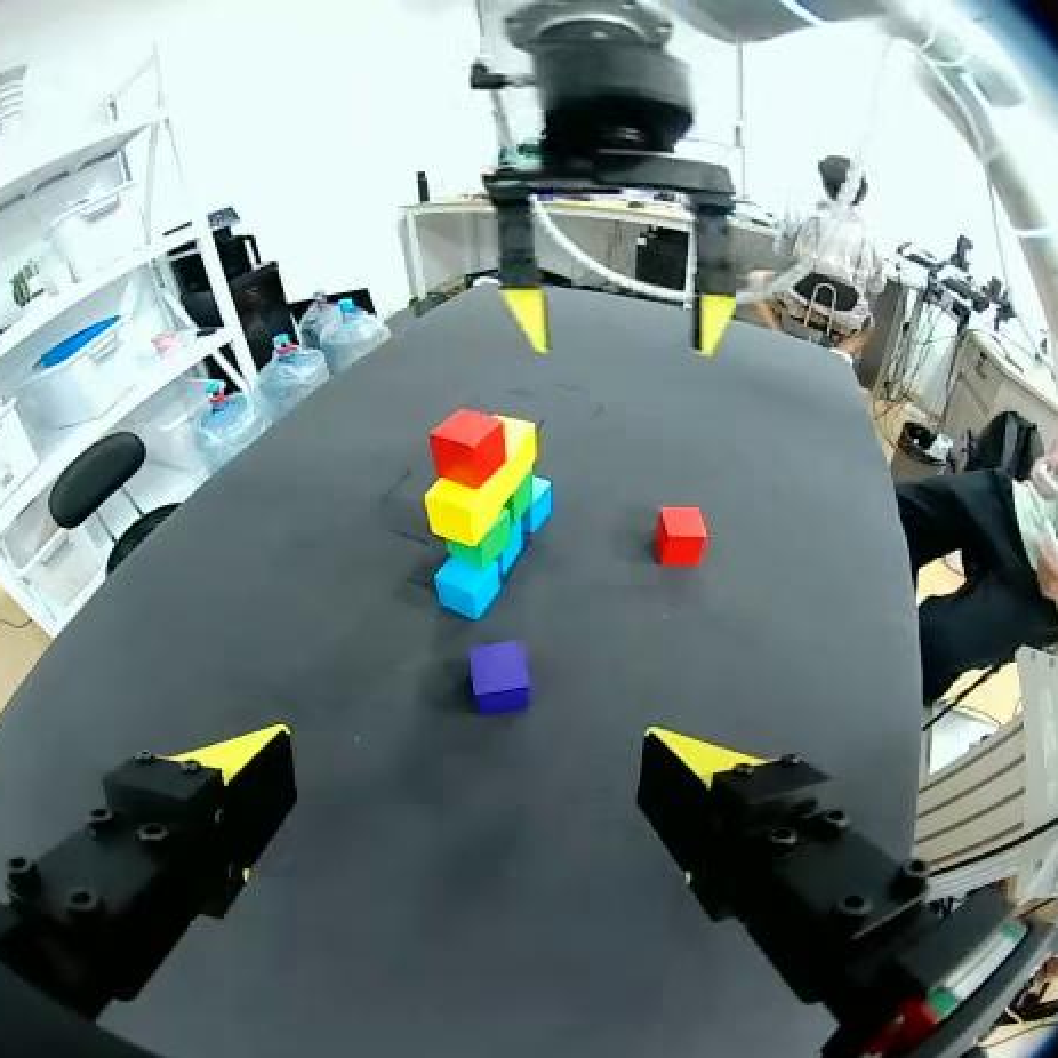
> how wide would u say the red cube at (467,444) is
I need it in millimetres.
41
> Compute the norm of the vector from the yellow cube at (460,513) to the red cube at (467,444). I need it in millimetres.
39
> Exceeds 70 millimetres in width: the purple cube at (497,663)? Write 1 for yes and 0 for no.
0
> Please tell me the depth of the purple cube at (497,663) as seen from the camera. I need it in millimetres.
260
